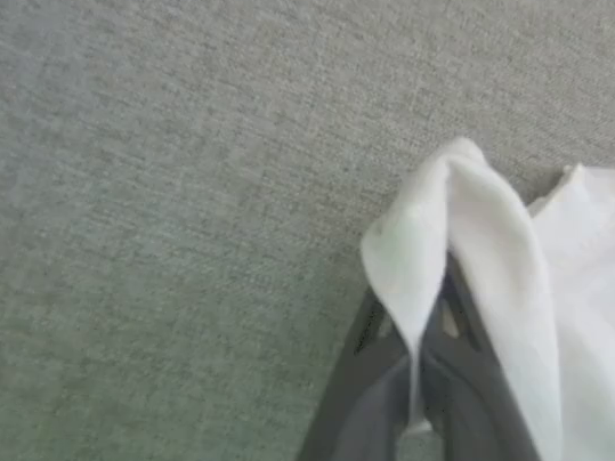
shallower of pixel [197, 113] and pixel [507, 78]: Pixel [197, 113].
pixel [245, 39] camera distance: 13 cm.
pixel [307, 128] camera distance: 13 cm.
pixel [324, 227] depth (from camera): 12 cm.
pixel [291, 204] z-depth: 12 cm.
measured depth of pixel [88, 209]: 11 cm.
